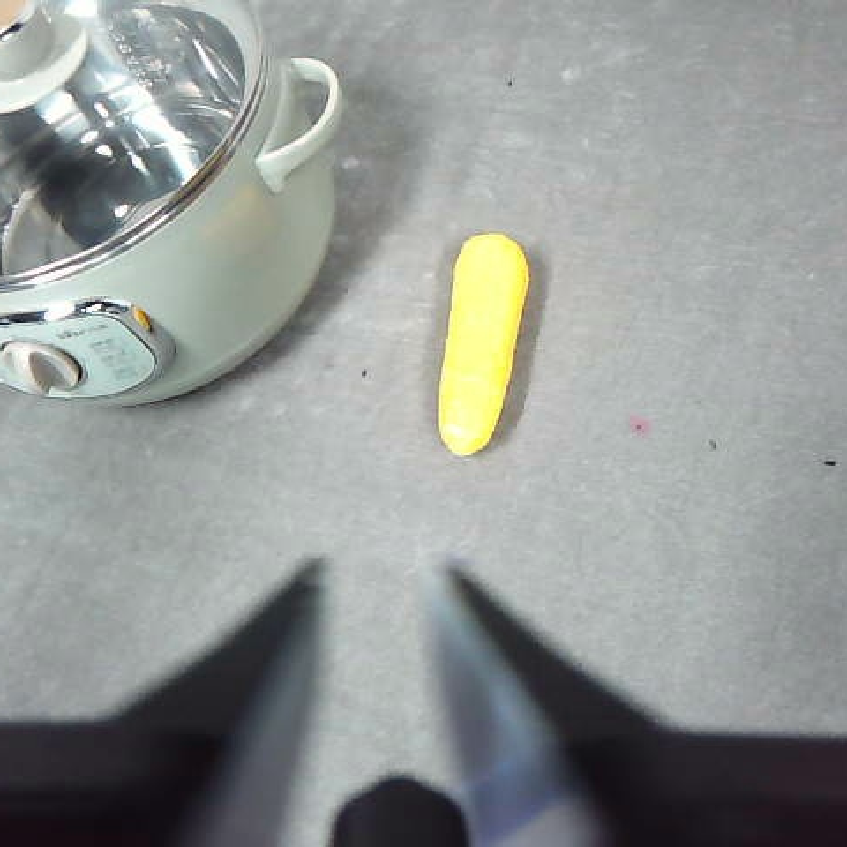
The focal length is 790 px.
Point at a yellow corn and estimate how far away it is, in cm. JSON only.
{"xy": [491, 269], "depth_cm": 43.2}
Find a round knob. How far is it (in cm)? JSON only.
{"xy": [44, 369], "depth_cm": 40.3}
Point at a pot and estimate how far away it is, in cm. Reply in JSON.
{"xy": [96, 177], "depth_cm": 50.5}
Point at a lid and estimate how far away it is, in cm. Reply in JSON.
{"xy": [60, 124], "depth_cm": 48.4}
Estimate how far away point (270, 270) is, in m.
0.430
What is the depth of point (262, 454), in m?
0.458
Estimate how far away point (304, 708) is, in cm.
11.3
